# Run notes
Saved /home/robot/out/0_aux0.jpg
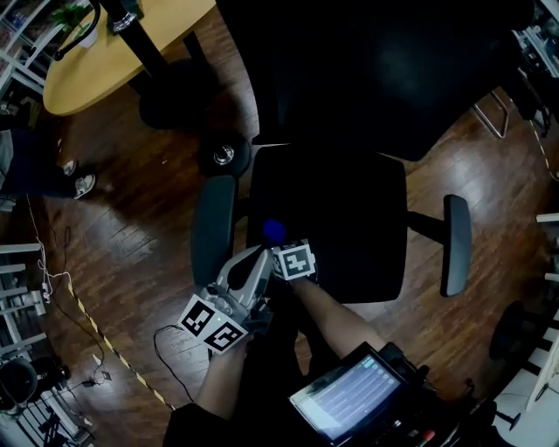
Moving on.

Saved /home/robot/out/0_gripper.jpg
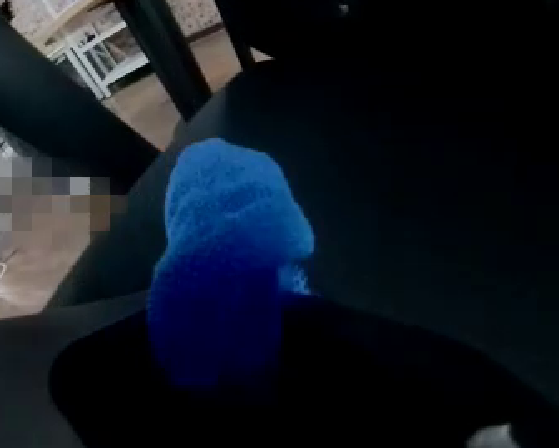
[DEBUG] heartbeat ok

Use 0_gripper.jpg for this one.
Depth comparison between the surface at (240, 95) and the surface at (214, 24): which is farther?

surface at (214, 24)

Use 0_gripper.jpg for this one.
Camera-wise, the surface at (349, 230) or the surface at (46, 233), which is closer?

surface at (349, 230)

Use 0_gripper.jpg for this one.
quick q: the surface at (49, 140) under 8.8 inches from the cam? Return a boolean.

true

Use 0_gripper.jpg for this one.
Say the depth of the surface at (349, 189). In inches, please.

5.3

